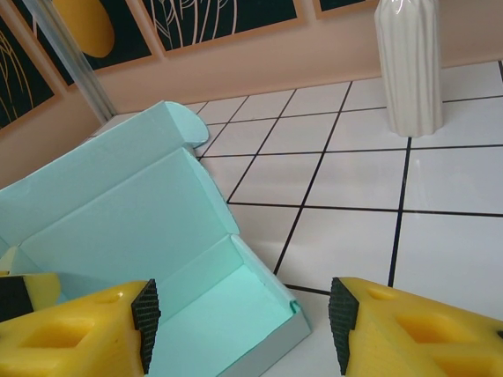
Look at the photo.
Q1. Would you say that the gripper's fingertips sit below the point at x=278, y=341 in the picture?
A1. No.

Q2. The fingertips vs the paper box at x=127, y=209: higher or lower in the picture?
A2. The fingertips are lower in the picture.

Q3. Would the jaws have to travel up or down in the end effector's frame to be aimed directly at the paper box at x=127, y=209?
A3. Go down.

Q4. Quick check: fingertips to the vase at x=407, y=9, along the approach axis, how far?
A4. Around 29.5 centimetres forward.

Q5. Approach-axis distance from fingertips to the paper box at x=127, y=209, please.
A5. 15.2 centimetres more.

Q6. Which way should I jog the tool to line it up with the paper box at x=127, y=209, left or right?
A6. Left!

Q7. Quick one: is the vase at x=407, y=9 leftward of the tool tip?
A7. no

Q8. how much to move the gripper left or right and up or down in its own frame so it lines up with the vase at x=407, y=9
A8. Move the gripper 16.1 centimetres right and 6.2 centimetres up.

